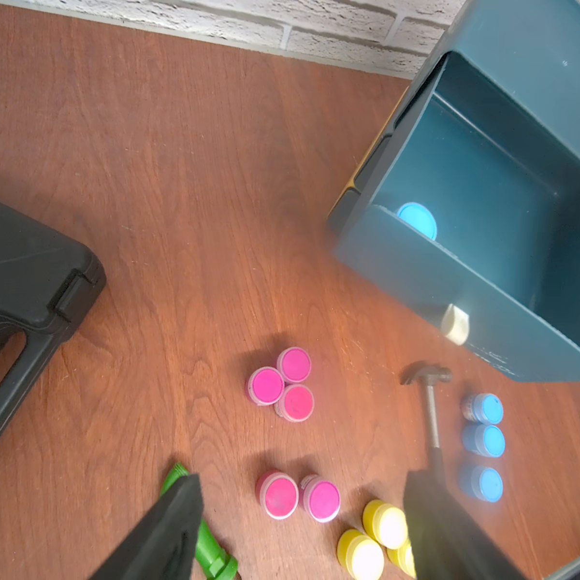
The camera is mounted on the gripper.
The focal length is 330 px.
how much further does the gripper need to advance to be level with the pink cans seen at (281, 384)
Give it in mm. Answer: To be level with the pink cans seen at (281, 384), the gripper must still advance 182 mm.
What lateral correction lines the TCP up with the pink cans seen at (281, 384)? Give it in mm. Answer: Centering the tool tip on the pink cans seen at (281, 384) calls for a sideways translation of 24 mm left.
